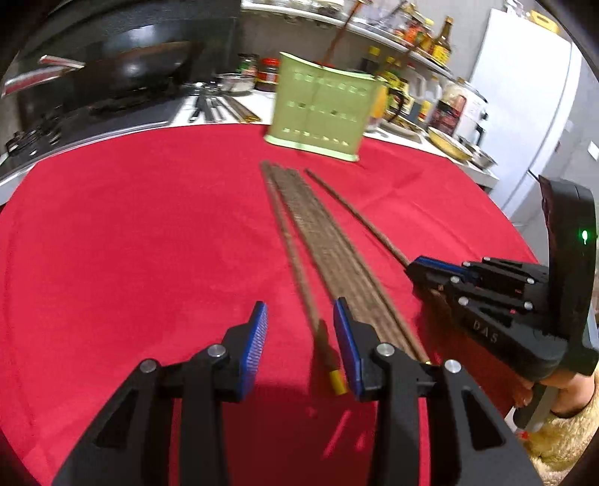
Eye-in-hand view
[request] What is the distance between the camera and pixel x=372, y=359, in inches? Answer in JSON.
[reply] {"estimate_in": 2.7}
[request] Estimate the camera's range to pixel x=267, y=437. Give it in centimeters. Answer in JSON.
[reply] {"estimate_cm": 9.2}
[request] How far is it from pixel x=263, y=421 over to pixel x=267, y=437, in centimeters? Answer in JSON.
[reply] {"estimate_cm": 1.0}
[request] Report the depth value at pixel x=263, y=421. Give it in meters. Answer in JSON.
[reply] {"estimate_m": 0.099}
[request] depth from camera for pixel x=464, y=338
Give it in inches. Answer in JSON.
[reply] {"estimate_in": 6.1}
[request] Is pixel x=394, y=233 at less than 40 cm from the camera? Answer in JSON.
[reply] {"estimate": true}
